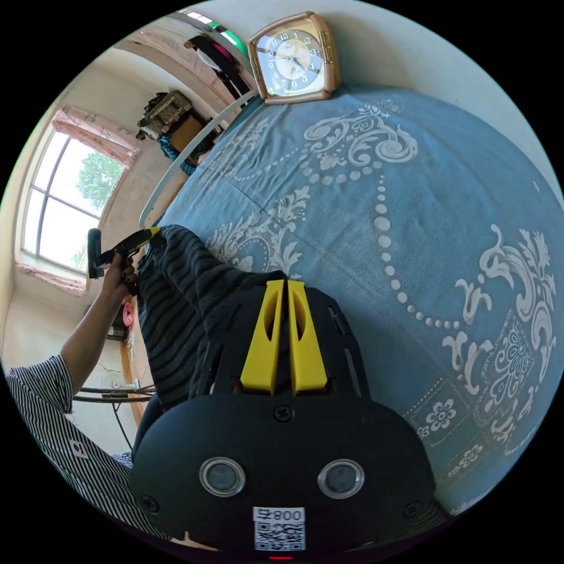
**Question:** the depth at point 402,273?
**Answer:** 17.1 centimeters

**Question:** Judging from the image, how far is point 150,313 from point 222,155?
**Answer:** 61.8 centimeters

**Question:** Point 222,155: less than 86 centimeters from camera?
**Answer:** yep

